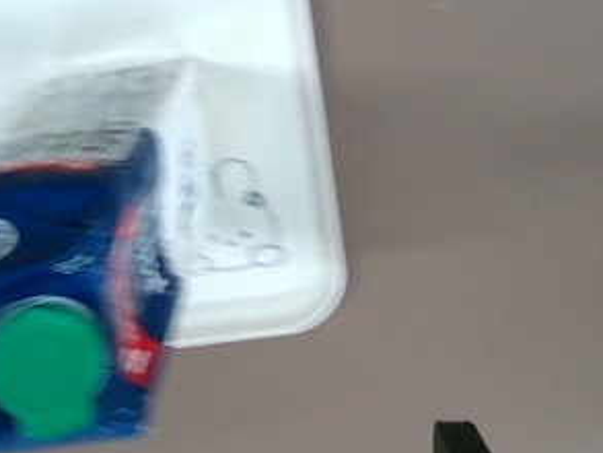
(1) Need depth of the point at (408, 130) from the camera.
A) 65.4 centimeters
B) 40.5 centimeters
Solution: B
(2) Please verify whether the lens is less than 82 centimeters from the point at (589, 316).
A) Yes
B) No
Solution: A
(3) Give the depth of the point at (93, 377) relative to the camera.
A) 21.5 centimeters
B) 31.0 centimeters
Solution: A
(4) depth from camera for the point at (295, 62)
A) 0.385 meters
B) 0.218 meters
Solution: A
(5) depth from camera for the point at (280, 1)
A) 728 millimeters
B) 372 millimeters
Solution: B
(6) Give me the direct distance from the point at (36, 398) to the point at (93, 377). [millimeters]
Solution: 16 millimeters
